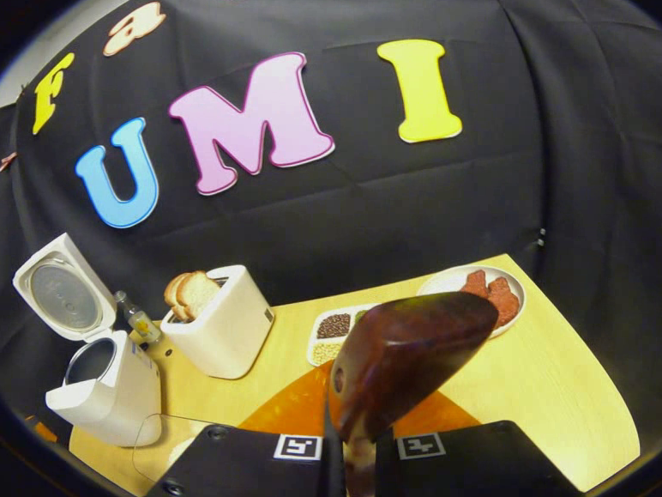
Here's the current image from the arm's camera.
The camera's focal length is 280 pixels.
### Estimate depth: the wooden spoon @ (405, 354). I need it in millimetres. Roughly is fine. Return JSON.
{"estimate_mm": 57}

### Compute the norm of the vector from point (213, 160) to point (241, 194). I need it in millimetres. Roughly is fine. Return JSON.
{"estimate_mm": 120}

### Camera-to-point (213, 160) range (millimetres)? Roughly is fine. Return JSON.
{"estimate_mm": 581}

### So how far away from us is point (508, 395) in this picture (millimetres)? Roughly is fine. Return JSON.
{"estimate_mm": 252}

